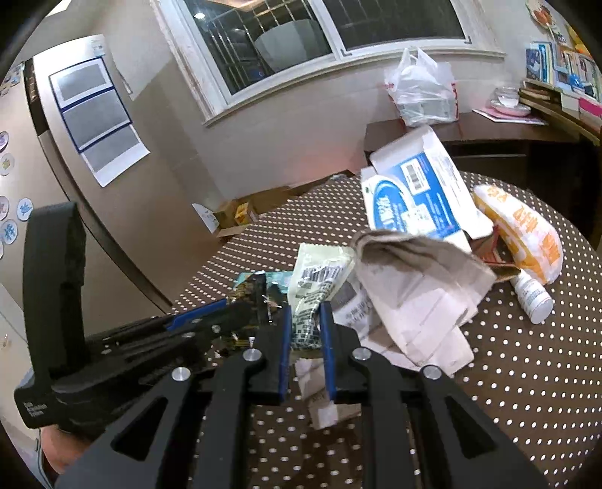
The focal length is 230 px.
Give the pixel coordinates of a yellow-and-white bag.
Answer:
[523,237]

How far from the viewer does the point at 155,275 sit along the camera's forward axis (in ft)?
2.658

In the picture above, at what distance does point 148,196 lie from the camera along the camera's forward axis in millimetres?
799

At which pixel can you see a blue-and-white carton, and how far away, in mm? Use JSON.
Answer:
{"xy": [418, 196], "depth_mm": 218}

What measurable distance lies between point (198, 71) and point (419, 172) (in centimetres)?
130.8

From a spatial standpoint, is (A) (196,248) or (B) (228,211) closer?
(A) (196,248)

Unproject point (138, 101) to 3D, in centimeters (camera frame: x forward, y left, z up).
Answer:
(101.6, 110.7, 101.3)

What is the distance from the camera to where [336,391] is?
6.1cm

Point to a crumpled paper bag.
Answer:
[418, 286]

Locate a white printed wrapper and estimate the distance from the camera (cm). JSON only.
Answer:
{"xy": [320, 278], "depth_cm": 13.6}

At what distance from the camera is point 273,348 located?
0.272 feet

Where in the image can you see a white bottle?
(534, 297)

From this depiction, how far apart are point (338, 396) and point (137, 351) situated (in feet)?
0.274

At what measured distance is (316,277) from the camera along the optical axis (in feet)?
0.448

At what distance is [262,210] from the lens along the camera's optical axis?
4.612 feet

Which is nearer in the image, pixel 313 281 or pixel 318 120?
pixel 313 281

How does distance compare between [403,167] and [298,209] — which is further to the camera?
[298,209]

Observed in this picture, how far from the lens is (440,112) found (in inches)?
23.76

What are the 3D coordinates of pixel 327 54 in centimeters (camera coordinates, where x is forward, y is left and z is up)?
(81.0, -12.5, 94.9)

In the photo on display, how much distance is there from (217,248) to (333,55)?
115.8 centimetres

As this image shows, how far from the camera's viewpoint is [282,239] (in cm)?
31.7

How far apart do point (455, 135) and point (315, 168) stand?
74.4 centimetres
